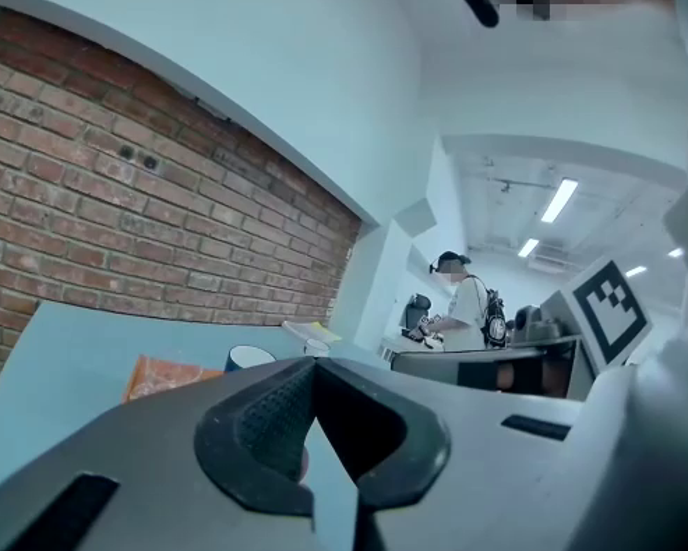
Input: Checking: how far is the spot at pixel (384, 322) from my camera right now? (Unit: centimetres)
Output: Around 139.0 centimetres.
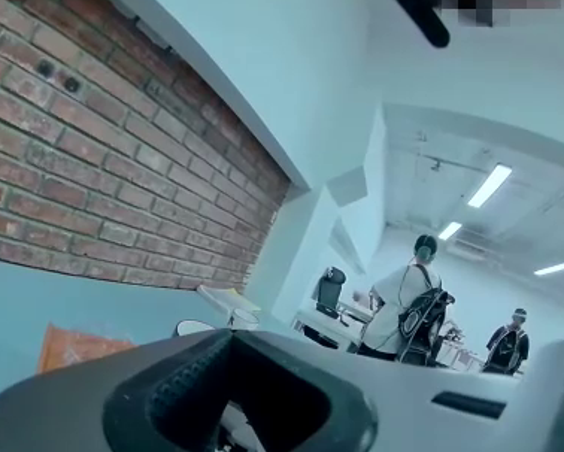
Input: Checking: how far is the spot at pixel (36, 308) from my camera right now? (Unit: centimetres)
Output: Around 24.3 centimetres.
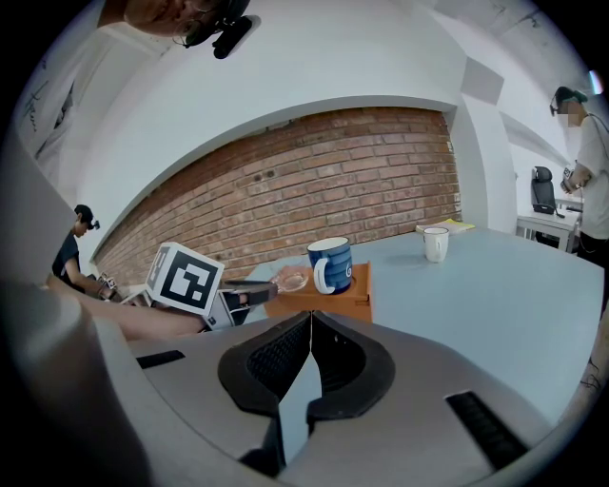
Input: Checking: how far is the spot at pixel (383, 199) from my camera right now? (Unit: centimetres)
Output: Around 64.3 centimetres.
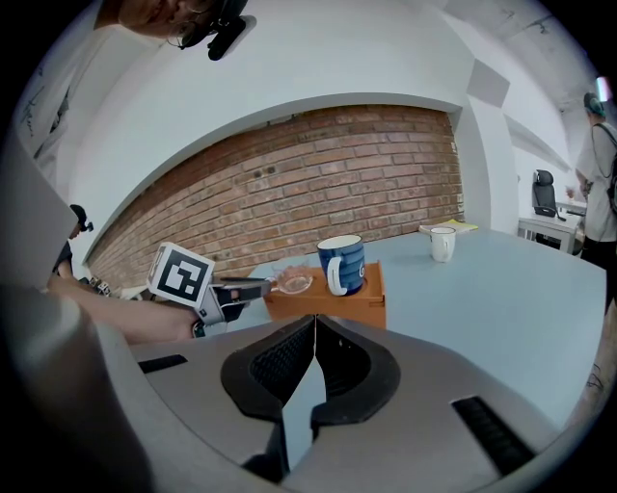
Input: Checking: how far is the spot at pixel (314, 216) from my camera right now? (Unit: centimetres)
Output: Around 67.3 centimetres.
